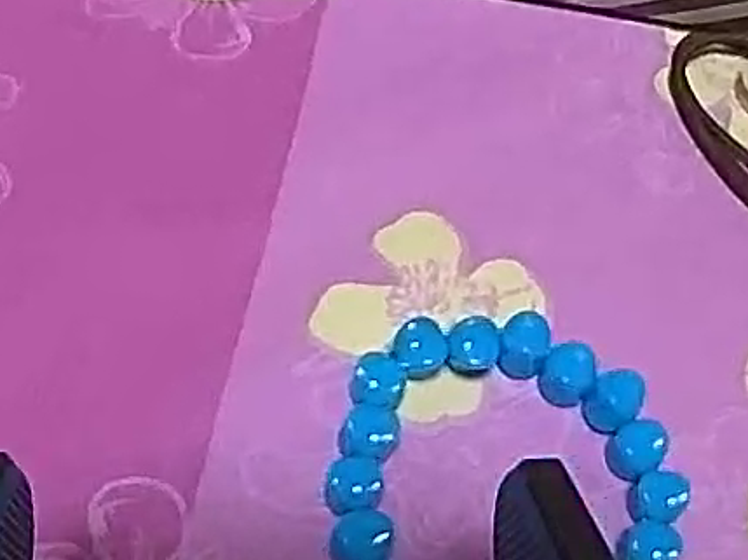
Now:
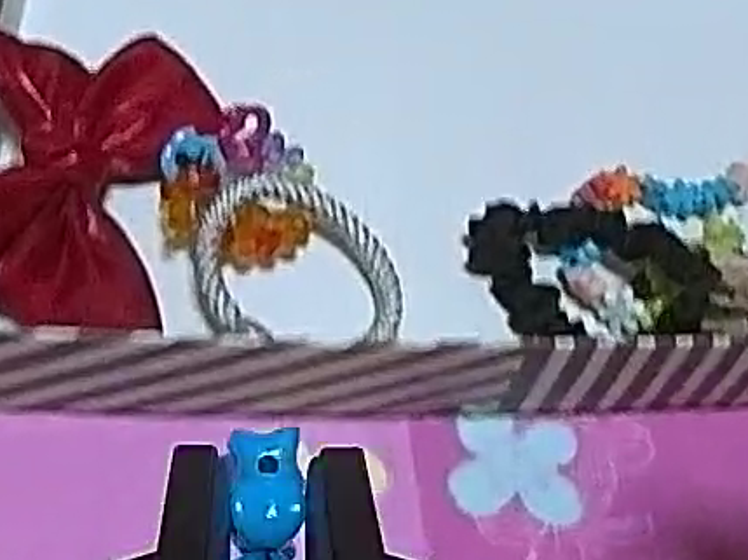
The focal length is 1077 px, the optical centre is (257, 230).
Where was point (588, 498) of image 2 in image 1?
out of view
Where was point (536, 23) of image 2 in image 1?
out of view
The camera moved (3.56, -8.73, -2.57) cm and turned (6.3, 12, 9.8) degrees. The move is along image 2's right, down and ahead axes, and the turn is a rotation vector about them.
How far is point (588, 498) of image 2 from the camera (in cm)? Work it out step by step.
Match in image 1: out of view, so can't triangulate
Estimated depth ≈ 26.6 cm
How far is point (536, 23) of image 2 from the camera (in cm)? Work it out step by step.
Match in image 1: out of view, so can't triangulate
Estimated depth ≈ 38.8 cm
